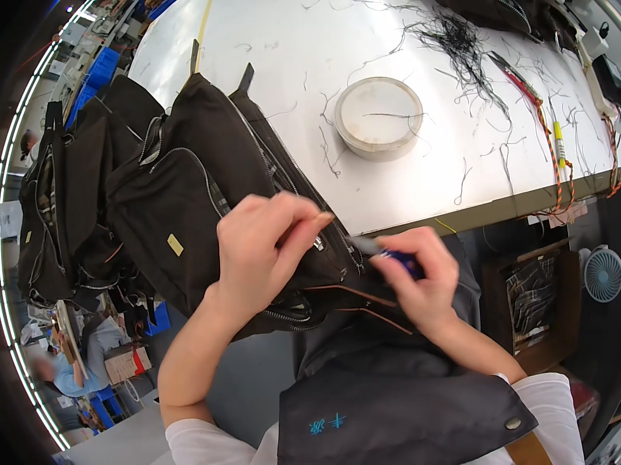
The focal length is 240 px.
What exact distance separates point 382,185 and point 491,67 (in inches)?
9.31

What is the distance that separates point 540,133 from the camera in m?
0.17

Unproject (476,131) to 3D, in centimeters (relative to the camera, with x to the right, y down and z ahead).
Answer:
(18.7, -11.9, 20.9)

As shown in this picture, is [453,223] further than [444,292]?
Yes

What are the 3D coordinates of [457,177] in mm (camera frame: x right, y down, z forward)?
(158, -62, 220)

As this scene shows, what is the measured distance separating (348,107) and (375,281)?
0.19 meters

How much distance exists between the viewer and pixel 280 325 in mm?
271

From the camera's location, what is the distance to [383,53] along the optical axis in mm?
240

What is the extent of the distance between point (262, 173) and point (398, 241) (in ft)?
0.49

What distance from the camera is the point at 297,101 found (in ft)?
0.93

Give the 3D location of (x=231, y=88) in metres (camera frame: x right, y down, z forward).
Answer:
(-0.135, -0.229, 0.318)

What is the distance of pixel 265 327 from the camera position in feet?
0.90

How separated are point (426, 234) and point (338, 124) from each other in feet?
0.46

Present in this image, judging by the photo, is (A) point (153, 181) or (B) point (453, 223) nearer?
(B) point (453, 223)

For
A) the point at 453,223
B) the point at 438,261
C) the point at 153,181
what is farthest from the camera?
the point at 153,181

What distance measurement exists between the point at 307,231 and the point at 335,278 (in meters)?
0.06

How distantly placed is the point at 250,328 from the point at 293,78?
0.33m

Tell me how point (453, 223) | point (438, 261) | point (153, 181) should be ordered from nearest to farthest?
point (438, 261) → point (453, 223) → point (153, 181)

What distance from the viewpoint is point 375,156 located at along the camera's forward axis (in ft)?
0.82

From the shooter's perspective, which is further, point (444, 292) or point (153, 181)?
point (153, 181)

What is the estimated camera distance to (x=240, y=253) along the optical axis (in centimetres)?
15.7

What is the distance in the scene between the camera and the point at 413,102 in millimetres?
200

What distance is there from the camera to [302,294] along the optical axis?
0.864 feet
